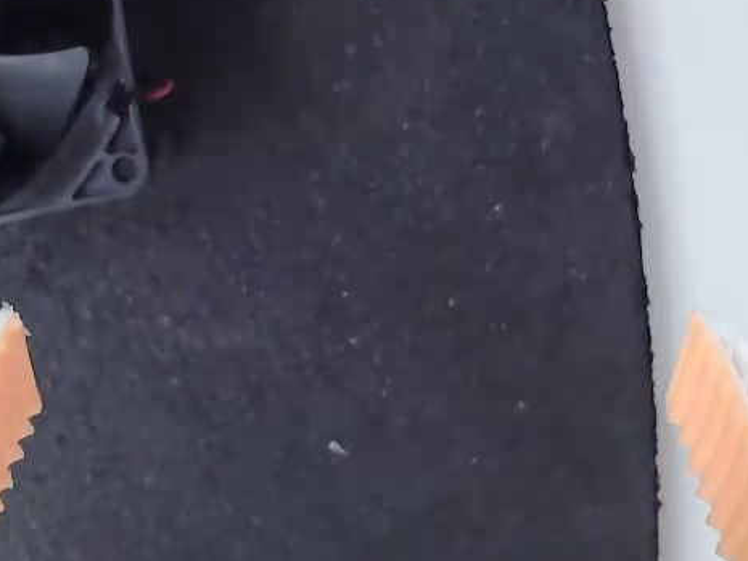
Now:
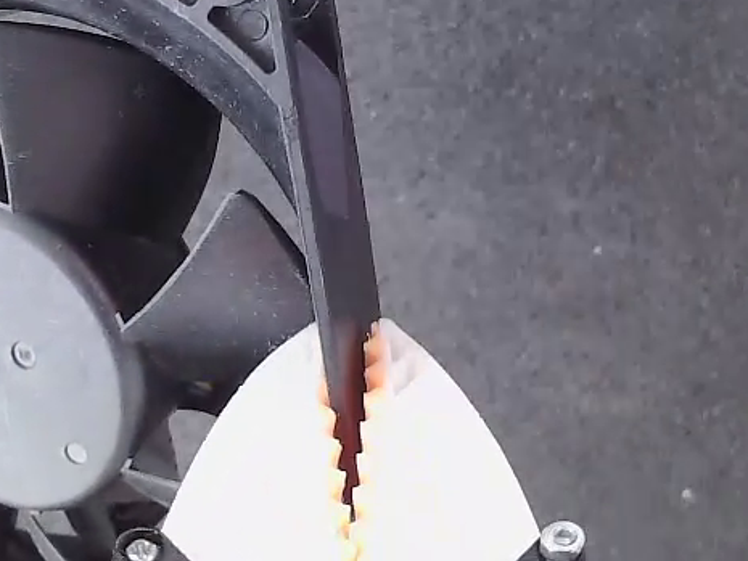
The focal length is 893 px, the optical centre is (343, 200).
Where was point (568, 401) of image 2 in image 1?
[168, 326]
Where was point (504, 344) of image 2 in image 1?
[82, 263]
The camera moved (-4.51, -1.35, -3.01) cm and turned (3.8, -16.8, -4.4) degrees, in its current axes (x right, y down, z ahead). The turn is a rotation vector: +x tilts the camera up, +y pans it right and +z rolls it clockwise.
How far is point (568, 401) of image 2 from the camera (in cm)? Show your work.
Match in image 1: (168, 326)
Lens distortion: too large to triangulate
Estimated depth ≈ 22.9 cm
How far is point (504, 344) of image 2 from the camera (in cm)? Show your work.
Match in image 1: (82, 263)
Lens distortion: too large to triangulate
Estimated depth ≈ 23.0 cm
